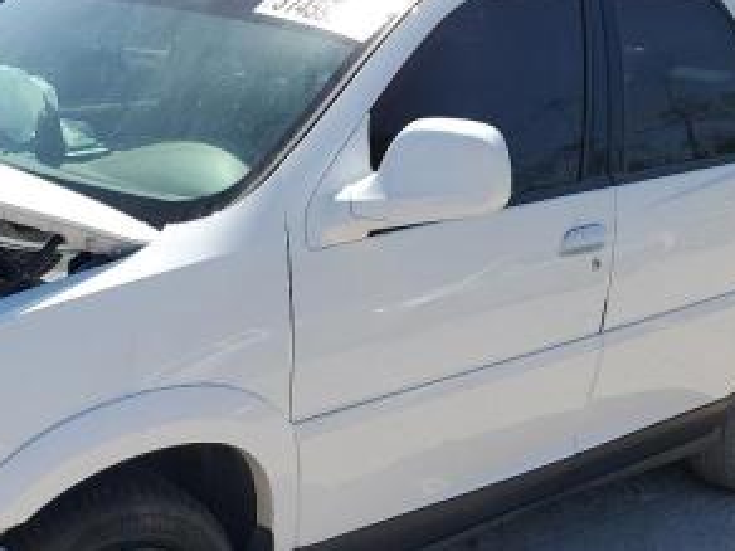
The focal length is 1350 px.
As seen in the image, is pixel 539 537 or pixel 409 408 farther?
pixel 539 537

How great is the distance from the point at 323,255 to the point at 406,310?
32 centimetres

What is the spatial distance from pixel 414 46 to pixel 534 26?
0.56m

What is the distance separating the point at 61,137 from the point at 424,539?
1456 millimetres

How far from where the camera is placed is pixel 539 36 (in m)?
3.90

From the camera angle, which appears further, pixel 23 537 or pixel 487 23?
pixel 487 23

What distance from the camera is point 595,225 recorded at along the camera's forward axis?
3.93m

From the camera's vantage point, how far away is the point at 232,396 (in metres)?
3.00

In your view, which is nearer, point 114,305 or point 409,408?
point 114,305

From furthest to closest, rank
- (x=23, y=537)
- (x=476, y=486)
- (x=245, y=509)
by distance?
(x=476, y=486), (x=245, y=509), (x=23, y=537)

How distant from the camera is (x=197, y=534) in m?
3.03

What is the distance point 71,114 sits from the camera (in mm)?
3516

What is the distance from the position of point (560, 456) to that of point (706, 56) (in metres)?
1.40

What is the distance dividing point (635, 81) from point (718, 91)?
1.60 feet

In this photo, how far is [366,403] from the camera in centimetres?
333

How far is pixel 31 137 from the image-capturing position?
3.46m

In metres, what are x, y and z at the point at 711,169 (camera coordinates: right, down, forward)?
(1.07, -0.32, 4.44)

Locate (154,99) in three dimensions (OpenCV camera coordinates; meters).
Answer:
(-0.55, -0.45, 3.46)

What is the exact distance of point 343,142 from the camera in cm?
325

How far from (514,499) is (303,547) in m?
0.89

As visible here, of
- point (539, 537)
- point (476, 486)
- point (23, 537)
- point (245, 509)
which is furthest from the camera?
point (539, 537)

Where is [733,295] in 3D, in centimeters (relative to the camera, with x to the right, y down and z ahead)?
(120, 7, 463)

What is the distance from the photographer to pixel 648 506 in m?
5.18
